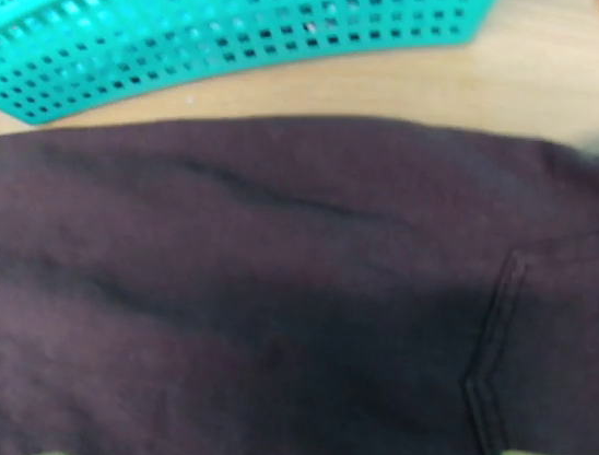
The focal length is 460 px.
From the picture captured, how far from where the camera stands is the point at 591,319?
0.487 ft

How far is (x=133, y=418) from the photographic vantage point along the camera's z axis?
16.4 cm

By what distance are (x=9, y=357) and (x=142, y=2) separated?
177 mm

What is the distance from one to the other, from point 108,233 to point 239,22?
117mm

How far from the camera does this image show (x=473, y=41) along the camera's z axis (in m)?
0.23

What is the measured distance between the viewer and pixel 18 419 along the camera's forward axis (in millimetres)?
167

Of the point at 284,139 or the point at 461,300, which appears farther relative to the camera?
the point at 284,139

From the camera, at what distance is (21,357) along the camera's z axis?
185 millimetres

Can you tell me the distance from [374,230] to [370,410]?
0.07 m

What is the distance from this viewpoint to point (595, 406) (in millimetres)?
135

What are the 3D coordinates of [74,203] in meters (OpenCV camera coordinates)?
(-0.116, -0.014, 0.219)

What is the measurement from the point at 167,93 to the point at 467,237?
0.17m

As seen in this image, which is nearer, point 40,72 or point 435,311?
point 435,311

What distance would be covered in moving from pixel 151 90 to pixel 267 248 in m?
0.12

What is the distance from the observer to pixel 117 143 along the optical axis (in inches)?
8.92

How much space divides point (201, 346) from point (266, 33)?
145 mm

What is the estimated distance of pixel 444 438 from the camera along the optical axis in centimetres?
14.4

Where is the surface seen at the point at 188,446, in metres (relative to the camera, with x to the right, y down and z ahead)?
(-0.042, 0.082, 0.155)

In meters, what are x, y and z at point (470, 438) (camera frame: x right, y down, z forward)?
(0.062, 0.073, 0.142)

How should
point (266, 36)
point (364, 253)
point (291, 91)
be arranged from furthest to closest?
point (291, 91), point (266, 36), point (364, 253)

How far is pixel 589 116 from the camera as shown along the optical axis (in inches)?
7.79

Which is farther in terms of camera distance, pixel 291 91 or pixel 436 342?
pixel 291 91

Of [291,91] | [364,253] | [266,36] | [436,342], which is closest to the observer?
[436,342]
